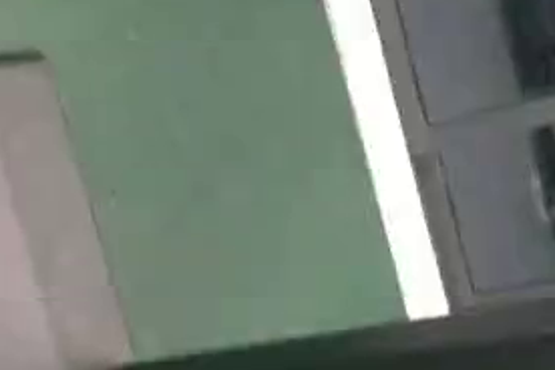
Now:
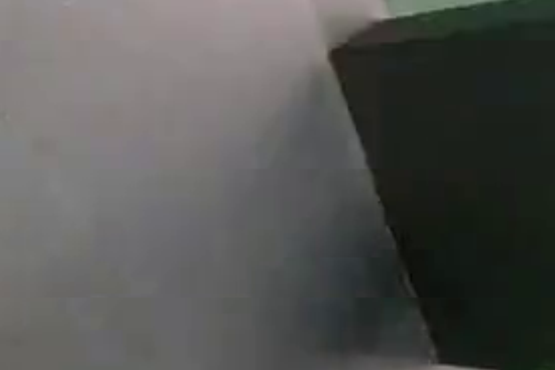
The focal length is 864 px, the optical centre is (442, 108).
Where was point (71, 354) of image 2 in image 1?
out of view
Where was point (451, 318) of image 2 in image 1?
out of view
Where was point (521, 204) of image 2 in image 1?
out of view
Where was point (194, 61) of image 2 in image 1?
out of view
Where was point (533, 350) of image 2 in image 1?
out of view
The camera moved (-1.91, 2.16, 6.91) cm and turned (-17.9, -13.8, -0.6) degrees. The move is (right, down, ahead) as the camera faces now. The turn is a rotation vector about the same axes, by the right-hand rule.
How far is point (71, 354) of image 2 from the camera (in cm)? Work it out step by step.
In image 1: out of view, so can't triangulate
Depth: about 23.3 cm
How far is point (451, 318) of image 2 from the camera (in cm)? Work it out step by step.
In image 1: out of view, so can't triangulate
Depth: about 34.8 cm
